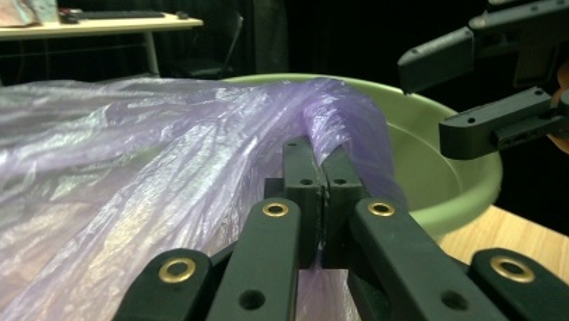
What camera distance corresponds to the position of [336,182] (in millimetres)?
87

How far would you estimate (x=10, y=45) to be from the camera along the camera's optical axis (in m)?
1.46

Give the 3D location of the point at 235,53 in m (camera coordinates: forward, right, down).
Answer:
(1.943, -0.314, -0.683)

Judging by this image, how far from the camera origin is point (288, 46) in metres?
1.40

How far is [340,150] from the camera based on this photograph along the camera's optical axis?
106mm

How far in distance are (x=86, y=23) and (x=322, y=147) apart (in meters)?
1.60

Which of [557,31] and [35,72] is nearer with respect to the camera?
[557,31]

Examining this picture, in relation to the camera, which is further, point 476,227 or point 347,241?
point 476,227

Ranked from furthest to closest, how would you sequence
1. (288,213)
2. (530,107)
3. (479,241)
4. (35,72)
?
(35,72)
(479,241)
(530,107)
(288,213)

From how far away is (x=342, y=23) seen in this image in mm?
1152

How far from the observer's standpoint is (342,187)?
0.08 metres

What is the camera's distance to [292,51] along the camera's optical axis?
139.0 centimetres

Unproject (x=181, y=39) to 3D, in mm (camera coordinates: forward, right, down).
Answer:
(2065, -698, -823)

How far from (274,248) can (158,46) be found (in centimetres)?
222.1

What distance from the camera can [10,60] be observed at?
1480 mm

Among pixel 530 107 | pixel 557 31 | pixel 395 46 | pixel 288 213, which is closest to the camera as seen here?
pixel 288 213

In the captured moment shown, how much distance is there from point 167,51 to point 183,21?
1.799 ft

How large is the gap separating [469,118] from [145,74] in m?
2.13

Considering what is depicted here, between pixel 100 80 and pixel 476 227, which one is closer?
pixel 476 227

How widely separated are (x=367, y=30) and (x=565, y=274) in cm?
95.1

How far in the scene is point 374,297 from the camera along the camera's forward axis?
71mm

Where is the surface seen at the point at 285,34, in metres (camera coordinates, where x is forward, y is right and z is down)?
(1.356, 0.007, -0.565)
